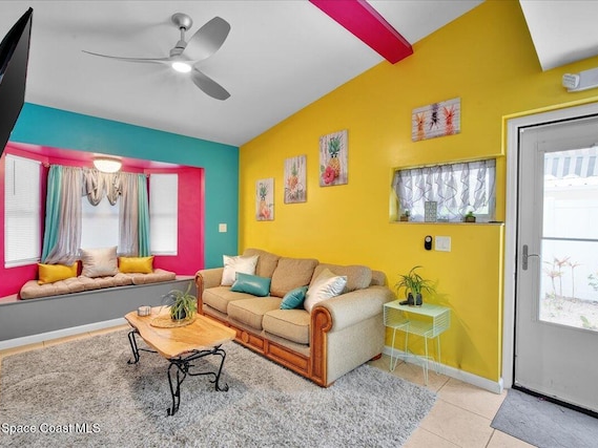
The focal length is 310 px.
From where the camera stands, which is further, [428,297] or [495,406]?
[428,297]

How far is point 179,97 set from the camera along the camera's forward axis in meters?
3.45

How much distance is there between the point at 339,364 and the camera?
8.45 ft

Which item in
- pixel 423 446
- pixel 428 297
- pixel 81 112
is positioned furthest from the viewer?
pixel 81 112

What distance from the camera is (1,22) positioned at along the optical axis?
2216 mm

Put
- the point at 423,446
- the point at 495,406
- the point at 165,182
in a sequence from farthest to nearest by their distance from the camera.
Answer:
the point at 165,182 → the point at 495,406 → the point at 423,446

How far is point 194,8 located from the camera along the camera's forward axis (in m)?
2.27

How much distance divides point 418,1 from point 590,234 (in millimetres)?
2210

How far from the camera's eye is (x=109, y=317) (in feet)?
12.6

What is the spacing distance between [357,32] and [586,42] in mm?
1517

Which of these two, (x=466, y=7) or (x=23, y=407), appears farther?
(x=466, y=7)

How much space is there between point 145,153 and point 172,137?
0.46m

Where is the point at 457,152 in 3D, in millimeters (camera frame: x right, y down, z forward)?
(1400, -631, 2731)

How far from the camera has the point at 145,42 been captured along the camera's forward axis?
2553 mm

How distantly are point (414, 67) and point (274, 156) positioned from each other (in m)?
2.13

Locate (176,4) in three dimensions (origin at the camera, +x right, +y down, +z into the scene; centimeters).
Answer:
(-90, -161, 222)

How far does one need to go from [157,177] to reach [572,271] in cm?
515

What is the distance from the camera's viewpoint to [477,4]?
2.58 metres

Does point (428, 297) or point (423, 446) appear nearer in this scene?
point (423, 446)

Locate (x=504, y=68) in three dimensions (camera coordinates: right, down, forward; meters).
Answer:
(1.64, -1.24, 2.47)

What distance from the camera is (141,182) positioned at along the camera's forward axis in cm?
469

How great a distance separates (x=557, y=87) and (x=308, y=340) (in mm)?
2698

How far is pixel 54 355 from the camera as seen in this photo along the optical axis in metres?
3.00
